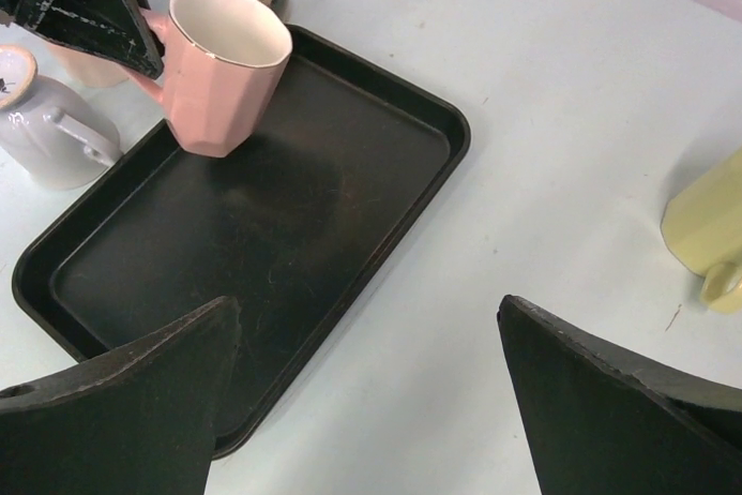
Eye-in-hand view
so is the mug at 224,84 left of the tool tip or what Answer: yes
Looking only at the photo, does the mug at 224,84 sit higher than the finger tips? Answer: yes
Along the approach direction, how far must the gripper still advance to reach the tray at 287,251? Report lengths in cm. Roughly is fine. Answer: about 16 cm
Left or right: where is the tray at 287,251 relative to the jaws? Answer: left
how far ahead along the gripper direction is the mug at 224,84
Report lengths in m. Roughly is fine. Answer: about 0.21 m
